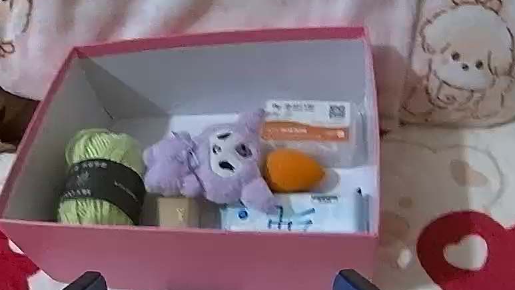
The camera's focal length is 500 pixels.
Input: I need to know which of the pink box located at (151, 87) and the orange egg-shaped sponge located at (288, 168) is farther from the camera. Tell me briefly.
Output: The pink box, I'd say.
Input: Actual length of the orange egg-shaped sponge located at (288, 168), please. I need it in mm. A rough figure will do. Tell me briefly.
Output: 52 millimetres end to end.
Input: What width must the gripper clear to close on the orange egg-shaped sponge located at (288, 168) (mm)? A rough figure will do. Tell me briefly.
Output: About 36 millimetres, judging by the image.
